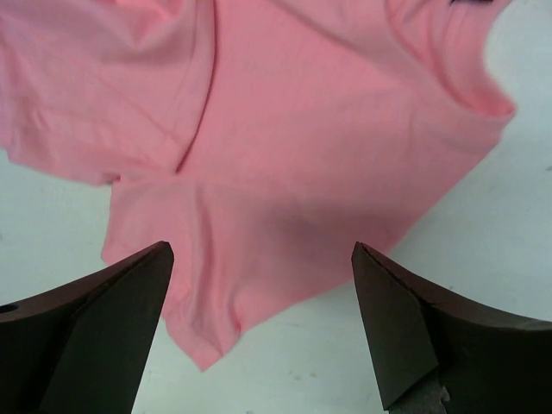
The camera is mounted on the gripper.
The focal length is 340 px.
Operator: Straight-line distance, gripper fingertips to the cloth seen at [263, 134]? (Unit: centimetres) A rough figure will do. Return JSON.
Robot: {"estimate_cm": 11}
